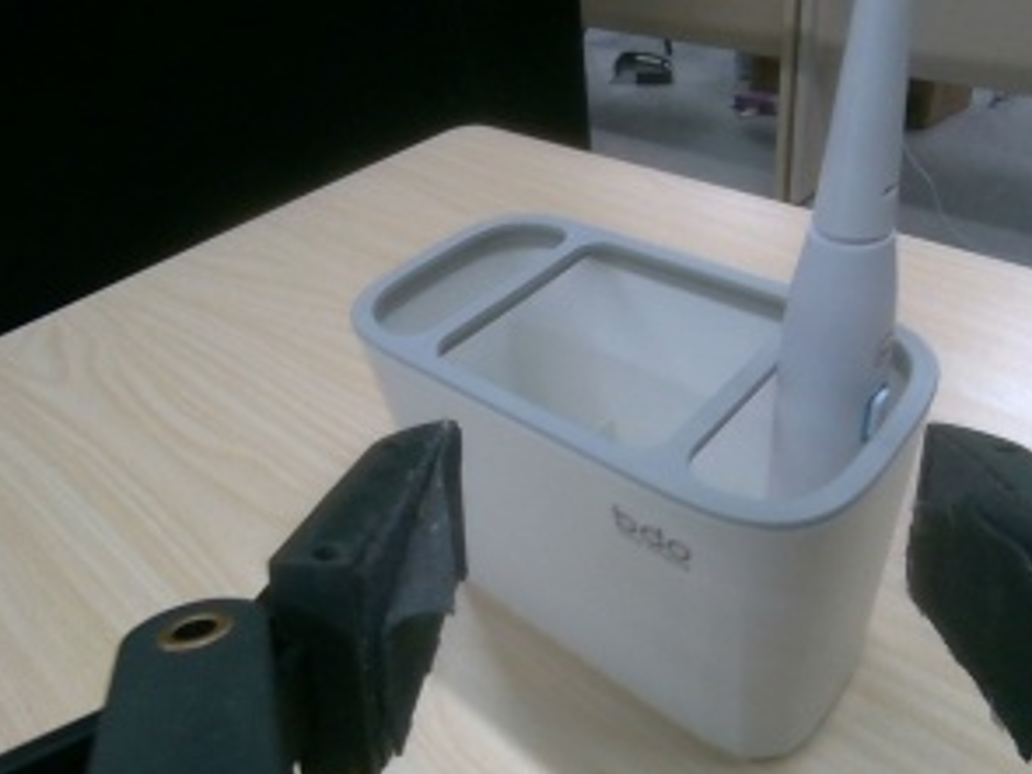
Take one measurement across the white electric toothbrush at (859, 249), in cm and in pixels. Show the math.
Actual size ≈ 1.6 cm
Edges: (807, 245), (894, 253)
Size in the image = √((894 − 807)² + (253 − 245)²) = 87 px
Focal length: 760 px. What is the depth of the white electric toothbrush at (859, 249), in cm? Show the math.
Distance from the camera = focal length × actual size / size in the image = 760 × 1.6 / 87 = 14.0 cm
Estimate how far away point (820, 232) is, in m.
0.144
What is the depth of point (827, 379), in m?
0.162
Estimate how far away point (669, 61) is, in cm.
235.4
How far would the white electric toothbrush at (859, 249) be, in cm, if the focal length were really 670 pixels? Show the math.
Distance from the camera = focal length × actual size / size in the image = 670 × 1.6 / 87 = 12.3 cm
